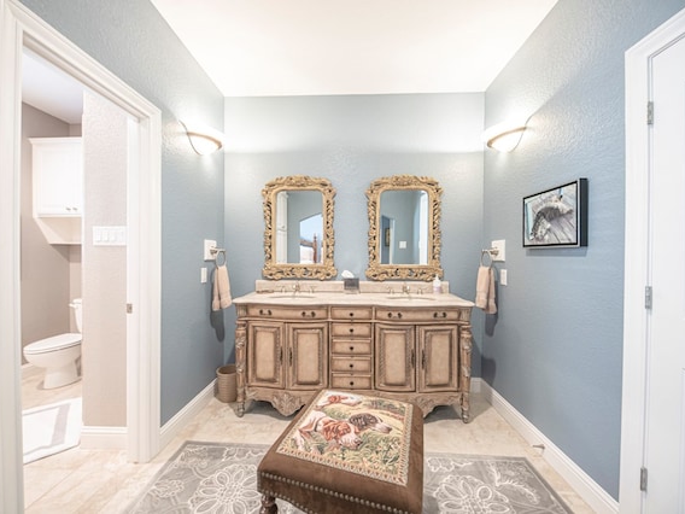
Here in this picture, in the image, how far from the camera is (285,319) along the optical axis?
2186 millimetres

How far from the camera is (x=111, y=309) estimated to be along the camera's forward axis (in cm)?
181

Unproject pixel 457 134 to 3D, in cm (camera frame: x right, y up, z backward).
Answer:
(103, 111, -272)

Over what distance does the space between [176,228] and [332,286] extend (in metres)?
1.35

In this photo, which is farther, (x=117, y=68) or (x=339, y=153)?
(x=339, y=153)

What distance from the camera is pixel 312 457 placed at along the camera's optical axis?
110 centimetres

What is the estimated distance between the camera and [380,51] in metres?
2.20

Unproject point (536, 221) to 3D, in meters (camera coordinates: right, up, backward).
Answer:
(1.23, 0.23, -1.95)

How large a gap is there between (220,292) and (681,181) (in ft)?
8.70

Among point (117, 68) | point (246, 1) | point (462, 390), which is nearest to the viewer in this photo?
point (117, 68)

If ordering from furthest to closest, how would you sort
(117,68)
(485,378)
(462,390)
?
(485,378), (462,390), (117,68)

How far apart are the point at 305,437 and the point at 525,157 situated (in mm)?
2204

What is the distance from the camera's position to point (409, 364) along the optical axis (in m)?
2.16

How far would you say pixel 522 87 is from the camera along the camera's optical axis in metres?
2.16

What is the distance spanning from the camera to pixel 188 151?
84.7 inches

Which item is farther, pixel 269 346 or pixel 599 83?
pixel 269 346

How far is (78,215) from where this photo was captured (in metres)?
2.93

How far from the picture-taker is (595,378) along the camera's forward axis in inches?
60.0

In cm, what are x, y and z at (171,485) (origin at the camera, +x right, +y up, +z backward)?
(-91, -121, -154)

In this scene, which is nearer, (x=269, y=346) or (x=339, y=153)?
(x=269, y=346)

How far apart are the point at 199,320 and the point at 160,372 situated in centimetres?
53

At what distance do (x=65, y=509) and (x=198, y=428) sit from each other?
29.9 inches

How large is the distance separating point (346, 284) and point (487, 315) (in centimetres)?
128
